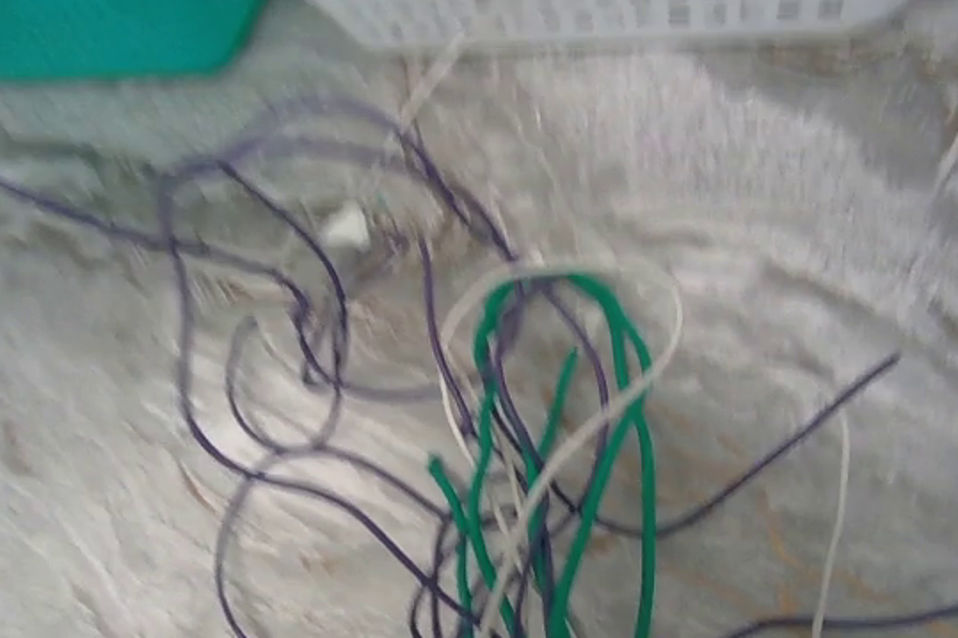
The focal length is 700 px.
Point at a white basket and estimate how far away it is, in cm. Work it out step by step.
Location: (404, 22)
Edge pixels: (336, 21), (878, 21)
Apparent size = 878 - 336 = 542 px
Physical size ≈ 18.2 cm
Distance = focal length * physical size / apparent size = 700 * 18.2 / 542 = 23.5 cm
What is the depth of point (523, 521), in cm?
19.3
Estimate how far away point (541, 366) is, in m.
0.22
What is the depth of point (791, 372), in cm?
18.8
